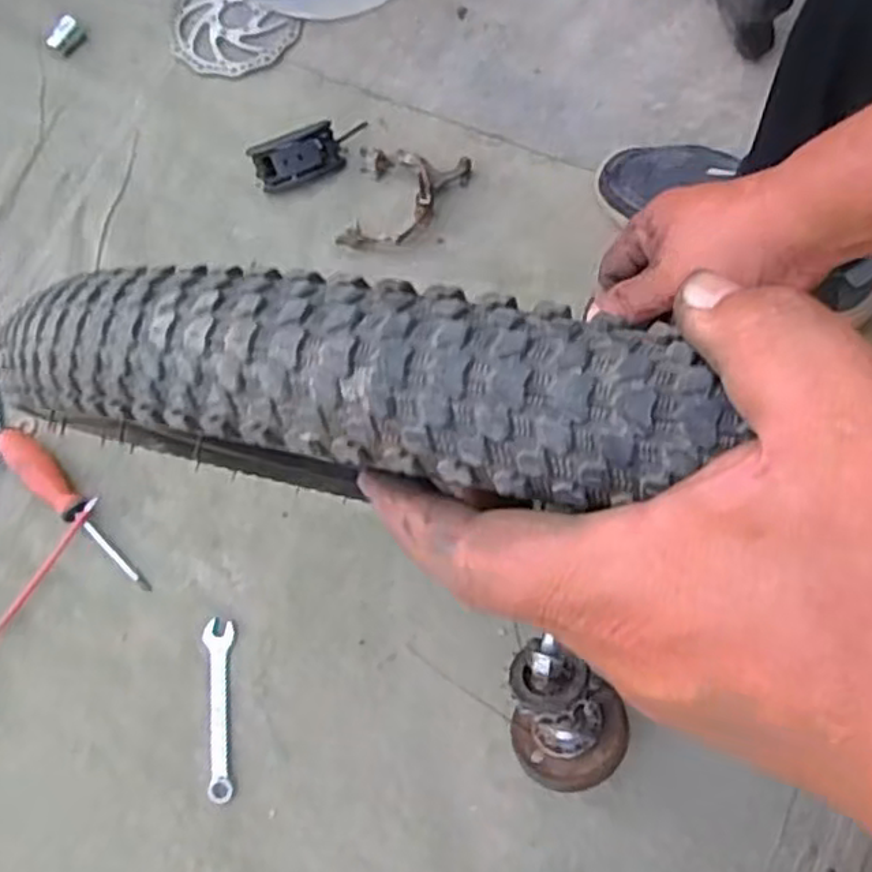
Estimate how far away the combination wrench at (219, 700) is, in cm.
69.4
